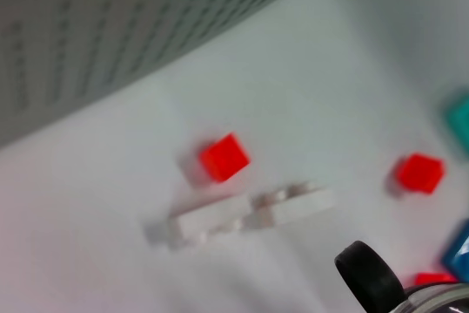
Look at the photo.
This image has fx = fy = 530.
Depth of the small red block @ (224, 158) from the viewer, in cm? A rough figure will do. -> 23 cm.
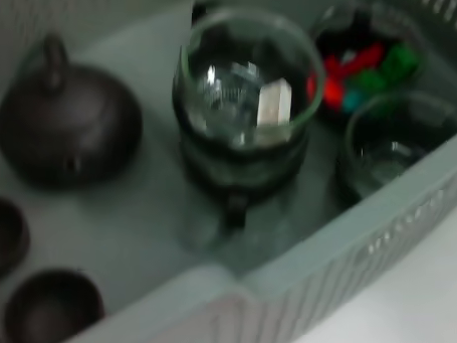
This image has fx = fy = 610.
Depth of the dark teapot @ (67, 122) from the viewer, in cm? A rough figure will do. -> 33 cm.
